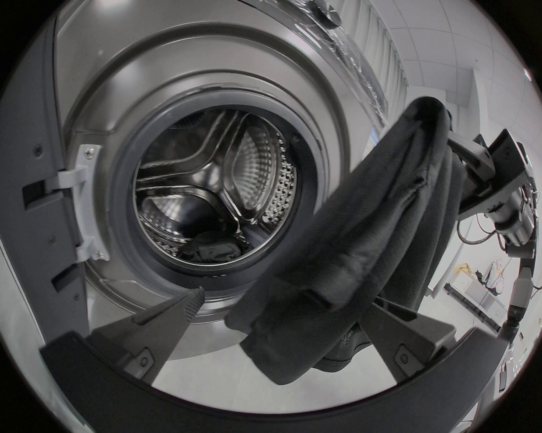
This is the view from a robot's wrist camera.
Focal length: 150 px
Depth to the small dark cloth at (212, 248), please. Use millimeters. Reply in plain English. Roughly 318 millimetres from the viewpoint.
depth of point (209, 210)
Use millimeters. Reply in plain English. The camera is 463 millimetres from point (209, 210).
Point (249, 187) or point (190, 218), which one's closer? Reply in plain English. Point (190, 218) is nearer the lens.
